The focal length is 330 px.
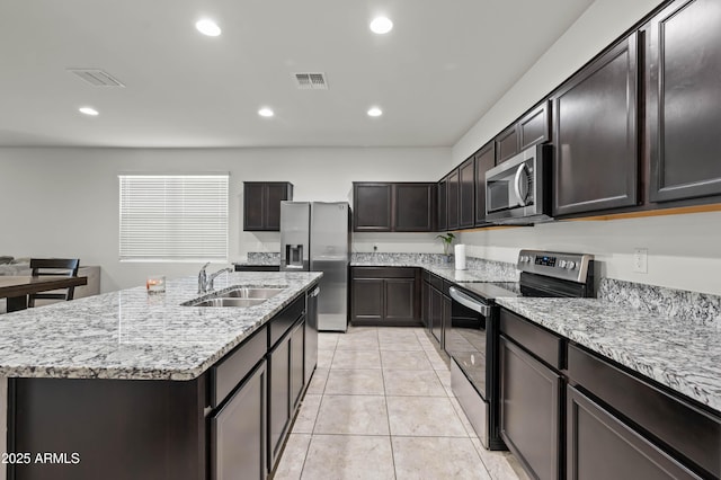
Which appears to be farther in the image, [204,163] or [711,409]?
[204,163]

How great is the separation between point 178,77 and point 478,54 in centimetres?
264

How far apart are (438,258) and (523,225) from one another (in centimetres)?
229

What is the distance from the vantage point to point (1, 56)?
2.75 metres

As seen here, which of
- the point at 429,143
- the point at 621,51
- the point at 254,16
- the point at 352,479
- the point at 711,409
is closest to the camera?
the point at 711,409

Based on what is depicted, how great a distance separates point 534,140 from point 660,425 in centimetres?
166

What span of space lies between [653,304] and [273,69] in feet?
10.2

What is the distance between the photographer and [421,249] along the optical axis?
5.25 metres

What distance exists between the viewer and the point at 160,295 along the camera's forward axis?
76.7 inches

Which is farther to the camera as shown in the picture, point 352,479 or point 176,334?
point 352,479

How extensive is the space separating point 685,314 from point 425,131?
361cm

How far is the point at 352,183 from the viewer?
522cm

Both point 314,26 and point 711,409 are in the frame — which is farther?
point 314,26

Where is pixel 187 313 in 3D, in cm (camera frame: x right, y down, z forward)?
(-76, 33, 146)

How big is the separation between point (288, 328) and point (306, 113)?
9.10 feet

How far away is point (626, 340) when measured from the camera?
113cm

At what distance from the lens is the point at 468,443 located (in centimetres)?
205

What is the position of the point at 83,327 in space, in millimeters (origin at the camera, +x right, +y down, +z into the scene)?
(-1031, 325, 1235)

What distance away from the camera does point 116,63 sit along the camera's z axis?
2.82 meters

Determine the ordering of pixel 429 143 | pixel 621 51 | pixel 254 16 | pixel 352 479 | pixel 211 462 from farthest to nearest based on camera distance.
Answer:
1. pixel 429 143
2. pixel 254 16
3. pixel 352 479
4. pixel 621 51
5. pixel 211 462

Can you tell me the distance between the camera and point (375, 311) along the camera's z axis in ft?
15.3

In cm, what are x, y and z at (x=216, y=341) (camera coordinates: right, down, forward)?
(-46, 33, 106)

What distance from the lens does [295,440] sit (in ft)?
6.83
